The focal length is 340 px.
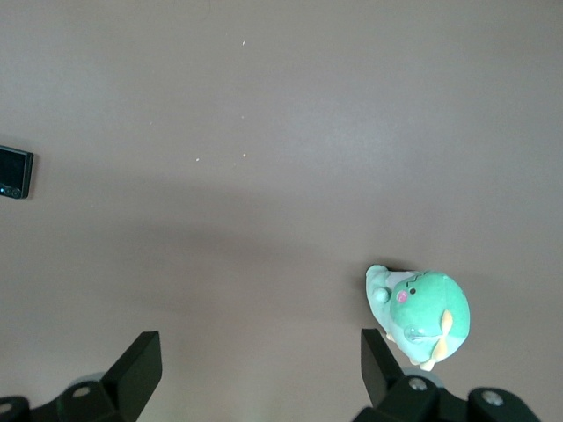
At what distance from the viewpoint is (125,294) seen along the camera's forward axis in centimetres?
61.7

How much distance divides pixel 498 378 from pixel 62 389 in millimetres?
828

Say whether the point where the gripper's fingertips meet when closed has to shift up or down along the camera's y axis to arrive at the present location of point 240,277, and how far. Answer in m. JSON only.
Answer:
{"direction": "down", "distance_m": 0.056}

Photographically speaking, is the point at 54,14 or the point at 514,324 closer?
the point at 54,14

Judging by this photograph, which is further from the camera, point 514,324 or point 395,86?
point 514,324

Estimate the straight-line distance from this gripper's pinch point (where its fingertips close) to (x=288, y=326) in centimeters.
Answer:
48.1

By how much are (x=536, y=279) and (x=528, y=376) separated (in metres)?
0.19

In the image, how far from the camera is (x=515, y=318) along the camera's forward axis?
23.87 inches

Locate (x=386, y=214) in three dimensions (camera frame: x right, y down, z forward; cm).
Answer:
(17.6, 0.4, 58.3)

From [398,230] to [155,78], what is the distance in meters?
0.48

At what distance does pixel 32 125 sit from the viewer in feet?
1.88

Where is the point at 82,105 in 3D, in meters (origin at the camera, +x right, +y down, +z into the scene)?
(-0.337, -0.180, 0.565)

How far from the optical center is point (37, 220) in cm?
59.9

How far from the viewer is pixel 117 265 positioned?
60.9 cm

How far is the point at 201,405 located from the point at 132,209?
396mm

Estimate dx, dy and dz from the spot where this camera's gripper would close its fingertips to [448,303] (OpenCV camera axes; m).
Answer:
(0.221, 0.057, 0.268)

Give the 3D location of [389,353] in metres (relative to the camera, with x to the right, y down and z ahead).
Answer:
(0.039, 0.053, 0.126)

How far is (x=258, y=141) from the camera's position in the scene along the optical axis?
56.9cm

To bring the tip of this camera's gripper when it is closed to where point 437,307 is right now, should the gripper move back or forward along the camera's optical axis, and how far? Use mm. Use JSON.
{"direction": "forward", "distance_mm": 269}

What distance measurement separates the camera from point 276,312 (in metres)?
0.62

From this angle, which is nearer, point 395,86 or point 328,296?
point 395,86

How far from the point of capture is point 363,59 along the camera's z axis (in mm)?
544

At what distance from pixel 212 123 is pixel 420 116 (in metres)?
0.34

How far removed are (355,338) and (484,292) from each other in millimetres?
243

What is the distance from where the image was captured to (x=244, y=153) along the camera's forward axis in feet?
1.88
